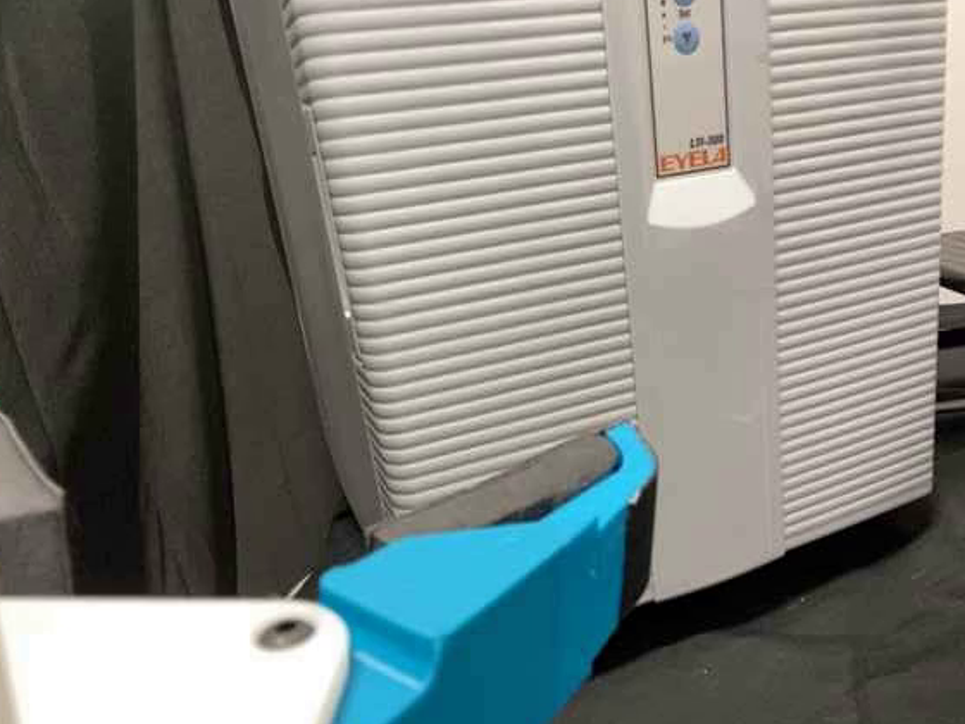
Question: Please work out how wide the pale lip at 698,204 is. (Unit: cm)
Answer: It's about 2.1 centimeters across.

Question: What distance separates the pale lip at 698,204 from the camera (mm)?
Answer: The pale lip at 698,204 sits about 336 millimeters away.

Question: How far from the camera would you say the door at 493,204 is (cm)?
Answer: Somewhere near 30.5 centimeters.

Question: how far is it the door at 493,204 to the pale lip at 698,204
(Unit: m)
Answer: Straight line: 0.093 meters.

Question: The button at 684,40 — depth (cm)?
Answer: It's roughly 32.0 centimeters from the lens.

